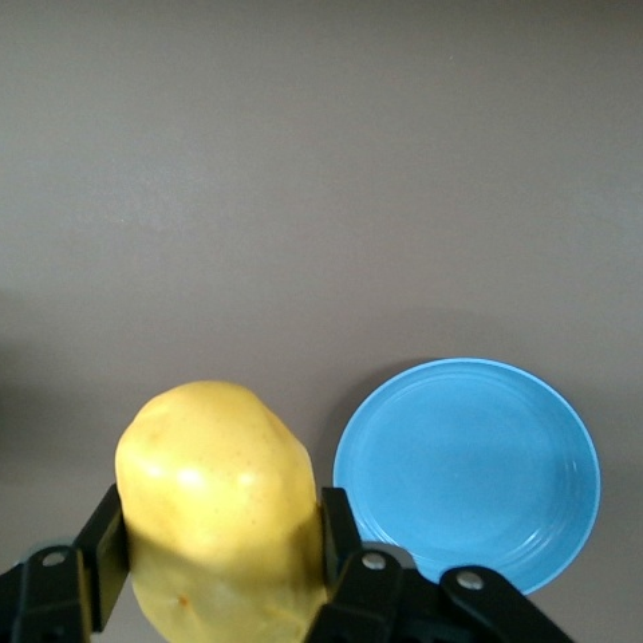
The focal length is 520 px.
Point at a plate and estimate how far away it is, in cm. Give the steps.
Pixel: (466, 462)
Edge pixels: (361, 406), (586, 539)
Span in pixels = sqrt((586 - 361)^2 + (539 - 406)^2) = 261 px
Real span: about 19.4 cm
Distance from the camera = focal length * real span / span in pixels = 520 * 19.4 / 261 = 38.7 cm
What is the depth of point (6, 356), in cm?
46.7
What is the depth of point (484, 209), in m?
0.400
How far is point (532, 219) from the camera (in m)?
0.396
